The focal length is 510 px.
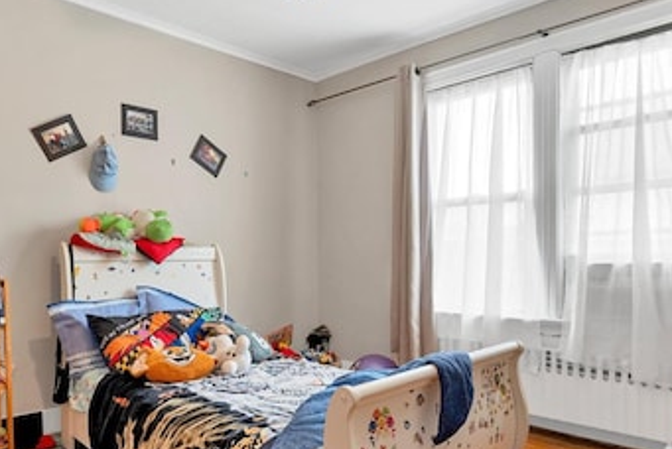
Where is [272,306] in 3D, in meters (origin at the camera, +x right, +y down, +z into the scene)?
(-0.55, 0.69, 4.20)

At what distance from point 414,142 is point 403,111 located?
0.26m

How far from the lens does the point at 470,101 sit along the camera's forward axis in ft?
12.1

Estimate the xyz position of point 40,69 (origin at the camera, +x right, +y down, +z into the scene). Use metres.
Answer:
(-1.77, -0.91, 2.92)

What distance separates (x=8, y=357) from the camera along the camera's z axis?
232 cm

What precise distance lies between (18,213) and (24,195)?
0.36 feet

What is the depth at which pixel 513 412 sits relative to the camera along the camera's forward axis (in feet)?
7.13

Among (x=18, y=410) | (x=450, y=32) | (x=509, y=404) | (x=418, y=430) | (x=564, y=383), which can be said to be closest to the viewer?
(x=418, y=430)

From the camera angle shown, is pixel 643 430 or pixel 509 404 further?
pixel 643 430

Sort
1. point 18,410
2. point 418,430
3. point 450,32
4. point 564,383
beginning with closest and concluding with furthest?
point 418,430
point 18,410
point 564,383
point 450,32

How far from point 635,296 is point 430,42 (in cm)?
221

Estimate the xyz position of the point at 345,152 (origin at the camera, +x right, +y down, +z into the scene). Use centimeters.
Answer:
(5, -60, 444)

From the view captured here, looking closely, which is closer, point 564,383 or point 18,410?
point 18,410

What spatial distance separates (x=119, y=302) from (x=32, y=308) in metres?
0.50

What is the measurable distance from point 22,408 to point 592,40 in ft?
12.9

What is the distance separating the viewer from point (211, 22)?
3571 millimetres

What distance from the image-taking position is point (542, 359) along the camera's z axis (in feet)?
10.8

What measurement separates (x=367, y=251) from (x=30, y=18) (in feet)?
9.28

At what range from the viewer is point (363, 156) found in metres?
4.31

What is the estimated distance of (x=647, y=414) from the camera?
293 centimetres

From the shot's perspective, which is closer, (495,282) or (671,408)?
(671,408)

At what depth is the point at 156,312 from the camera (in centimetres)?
292

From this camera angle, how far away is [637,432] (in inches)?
116
